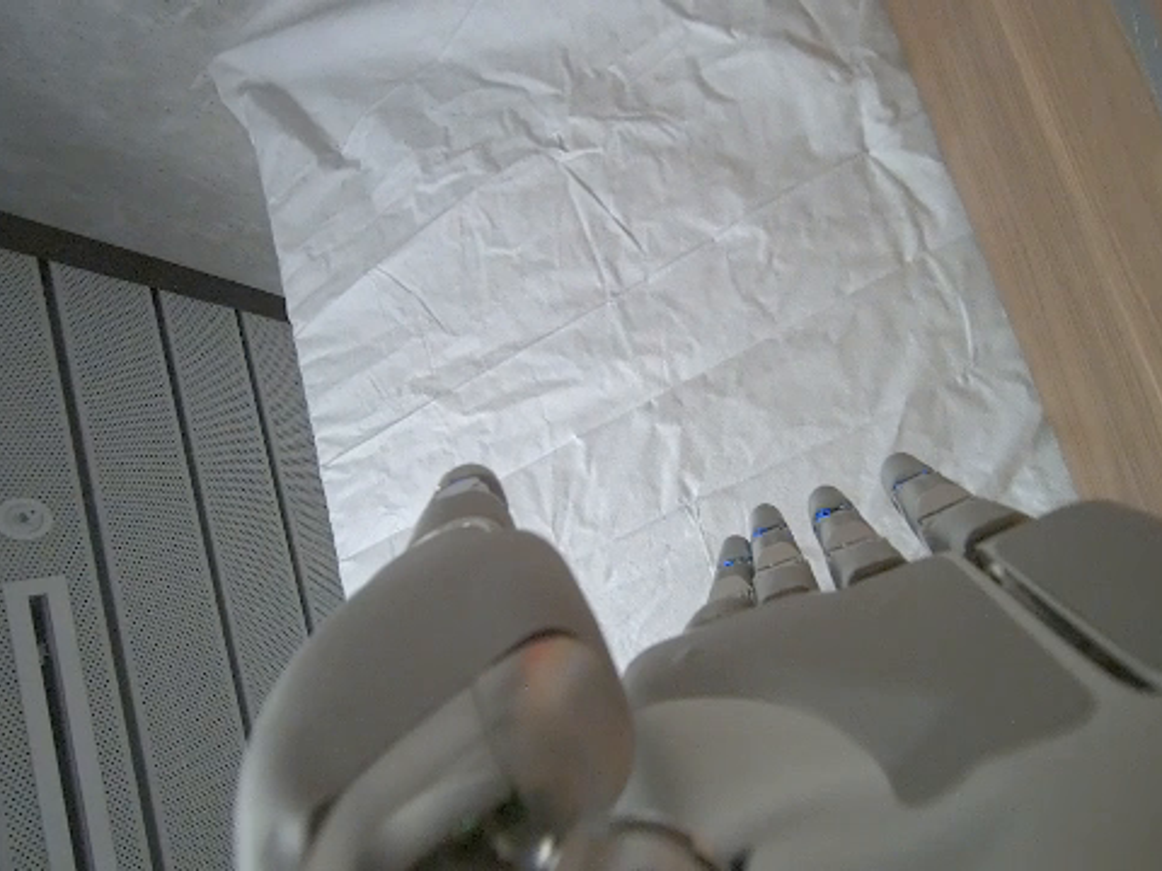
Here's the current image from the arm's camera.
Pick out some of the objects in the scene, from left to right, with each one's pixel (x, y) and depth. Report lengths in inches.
1. rectangular white slot fixture: [64, 758]; 37.3 in
2. white crumpled sheet: [664, 272]; 23.4 in

